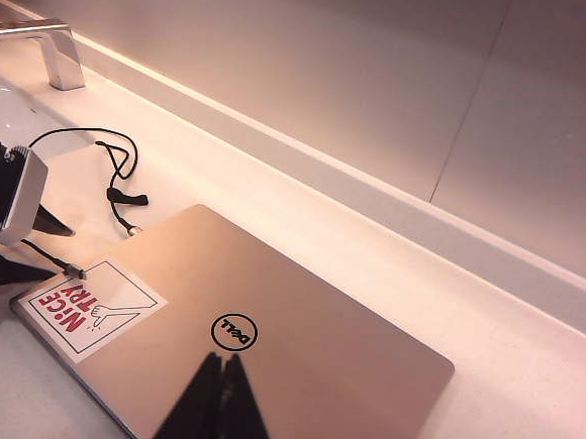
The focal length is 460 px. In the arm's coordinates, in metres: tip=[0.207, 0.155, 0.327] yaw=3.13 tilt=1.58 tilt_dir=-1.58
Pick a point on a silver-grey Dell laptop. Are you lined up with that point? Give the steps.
Silver-grey Dell laptop: pixel (273, 359)
Where the gripper would land if it went straight down: below the image
Gap right in the image ≈ 0.047 m
Gap up in the image ≈ 0.195 m
Image right, in the arm's axes = (cos(yaw), sin(yaw)) = (cos(3.13), sin(3.13)) = (-1.000, 0.012)
Image up, in the arm's axes = (-sin(yaw), cos(yaw)) = (-0.012, -1.000)
Move = gap right * image right + gap up * image up = 0.047 * (-1.000, 0.012) + 0.195 * (-0.012, -1.000) = (-0.049, -0.194) m
Goal = tip + move = (0.207, 0.155) + (-0.049, -0.194) = (0.158, -0.039) m
Length of the move = sqrt((-0.049)^2 + (-0.194)^2) = 0.200 m
Lined up (within 0.02 m)? 0.200 >= 0.02, so no
